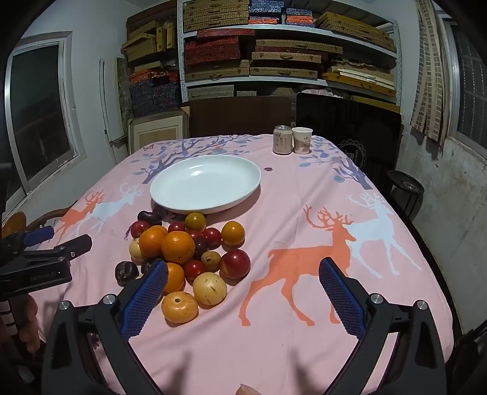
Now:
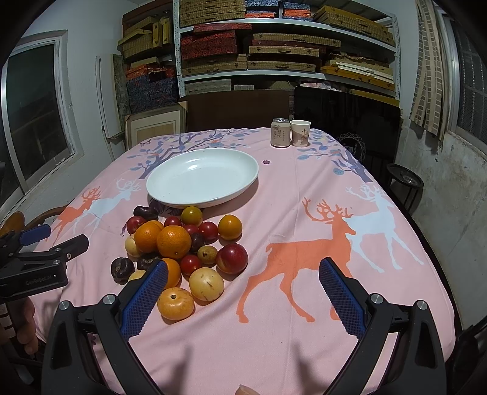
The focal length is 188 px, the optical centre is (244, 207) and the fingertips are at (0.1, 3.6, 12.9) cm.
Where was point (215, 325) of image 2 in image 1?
[217, 328]
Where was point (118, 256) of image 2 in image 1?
[122, 260]
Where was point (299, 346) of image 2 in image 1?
[299, 349]
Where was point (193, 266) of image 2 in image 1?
[196, 270]
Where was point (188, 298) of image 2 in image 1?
[192, 302]
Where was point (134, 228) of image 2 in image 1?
[138, 232]
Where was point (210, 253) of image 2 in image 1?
[213, 259]
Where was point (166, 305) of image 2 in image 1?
[171, 309]
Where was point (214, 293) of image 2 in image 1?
[217, 297]
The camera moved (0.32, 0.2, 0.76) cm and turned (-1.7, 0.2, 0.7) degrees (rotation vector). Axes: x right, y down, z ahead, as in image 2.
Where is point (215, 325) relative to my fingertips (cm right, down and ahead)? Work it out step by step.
Match in image 1: (217, 328)
Lens distortion: too large to triangulate
Estimated depth ≈ 17.9 cm
Right of the camera ≈ -3.4 cm
Down from the camera ≈ 13.3 cm
From the fingertips = (right, down, depth) - fingertips = (-3.4, 13.3, 17.9) - (0.1, 3.6, 12.9) = (-3.5, 9.7, 5.0) cm
Between the fingers? no
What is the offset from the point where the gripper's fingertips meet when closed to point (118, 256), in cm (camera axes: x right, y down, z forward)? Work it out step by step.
Match in image 1: (122, 260)
Lens distortion: too large to triangulate
Estimated depth ≈ 25.9 cm
Right of the camera ≈ -21.6 cm
Down from the camera ≈ 8.5 cm
From the fingertips = (right, down, depth) - fingertips = (-21.6, 8.5, 25.9) - (0.1, 3.6, 12.9) = (-21.7, 4.9, 13.0) cm
Between the fingers? no
